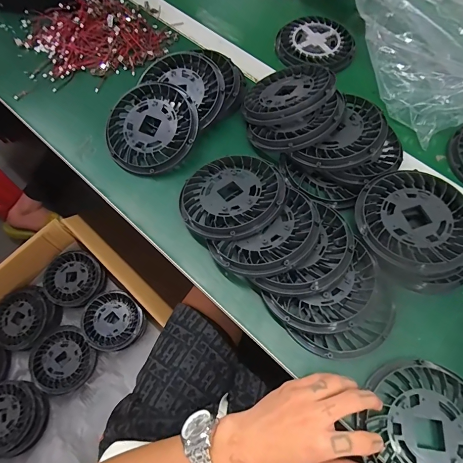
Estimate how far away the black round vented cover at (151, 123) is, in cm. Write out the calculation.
Endpoints: (154, 81), (154, 175)
True size ≈ 13.2 cm
Apparent size = 175 - 81 = 94 px
Focal length ≈ 330 px
Distance from the camera = focal length · true size / apparent size = 330 · 13.2 / 94 = 46.3 cm
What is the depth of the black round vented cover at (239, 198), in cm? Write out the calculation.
Endpoints: (179, 196), (285, 196)
True size ≈ 13.3 cm
Apparent size = 285 - 179 = 106 px
Distance from the camera = focal length · true size / apparent size = 330 · 13.3 / 106 = 41.4 cm
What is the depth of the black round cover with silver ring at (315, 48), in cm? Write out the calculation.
Endpoints: (275, 38), (355, 49)
True size ≈ 13.8 cm
Apparent size = √((355 - 275)² + (49 - 38)²) = 81 px
Distance from the camera = focal length · true size / apparent size = 330 · 13.8 / 81 = 56.2 cm
